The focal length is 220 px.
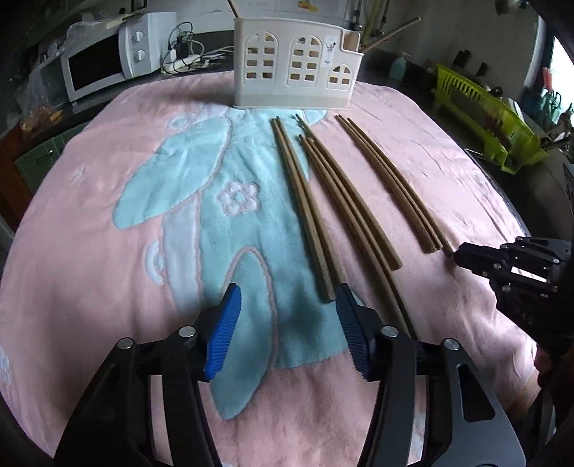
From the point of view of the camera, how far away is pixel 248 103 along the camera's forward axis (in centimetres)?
28.5

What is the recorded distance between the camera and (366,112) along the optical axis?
0.335m

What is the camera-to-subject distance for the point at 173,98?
31.0cm

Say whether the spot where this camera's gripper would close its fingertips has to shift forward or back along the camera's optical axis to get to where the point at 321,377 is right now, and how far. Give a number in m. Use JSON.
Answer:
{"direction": "back", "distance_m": 0.022}

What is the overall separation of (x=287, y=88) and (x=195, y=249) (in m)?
0.263

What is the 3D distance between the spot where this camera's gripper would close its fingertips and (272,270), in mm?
22

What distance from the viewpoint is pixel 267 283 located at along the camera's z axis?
0.464ft

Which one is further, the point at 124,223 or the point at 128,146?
the point at 128,146

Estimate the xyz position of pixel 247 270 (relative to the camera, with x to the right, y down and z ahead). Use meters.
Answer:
(-0.028, 0.026, 0.145)

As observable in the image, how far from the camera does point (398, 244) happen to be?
0.561 ft

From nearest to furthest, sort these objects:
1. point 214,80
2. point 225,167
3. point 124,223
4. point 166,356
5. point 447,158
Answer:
point 166,356
point 124,223
point 225,167
point 447,158
point 214,80

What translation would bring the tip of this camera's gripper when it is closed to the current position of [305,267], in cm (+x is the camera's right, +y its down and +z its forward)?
(1.1, -1.1, 2.0)

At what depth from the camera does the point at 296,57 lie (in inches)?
9.24

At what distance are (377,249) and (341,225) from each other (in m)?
0.035

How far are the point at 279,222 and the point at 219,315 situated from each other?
3.83 inches

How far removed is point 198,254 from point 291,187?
3.90 inches

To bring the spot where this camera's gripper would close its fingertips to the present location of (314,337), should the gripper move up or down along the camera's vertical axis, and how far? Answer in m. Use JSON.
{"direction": "down", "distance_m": 0.029}

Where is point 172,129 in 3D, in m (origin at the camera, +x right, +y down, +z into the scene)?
(-0.154, -0.135, 0.240)

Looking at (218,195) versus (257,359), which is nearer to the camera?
(257,359)

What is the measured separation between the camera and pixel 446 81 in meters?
0.500

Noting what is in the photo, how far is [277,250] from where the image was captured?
156mm

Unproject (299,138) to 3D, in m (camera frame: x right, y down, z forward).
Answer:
(0.012, -0.111, 0.245)

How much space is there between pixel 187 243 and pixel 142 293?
50mm

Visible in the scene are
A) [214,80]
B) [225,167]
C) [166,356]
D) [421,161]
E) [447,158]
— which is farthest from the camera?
[214,80]

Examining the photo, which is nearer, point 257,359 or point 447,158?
point 257,359

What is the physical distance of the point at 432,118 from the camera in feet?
1.570

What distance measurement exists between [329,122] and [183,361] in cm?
31.6
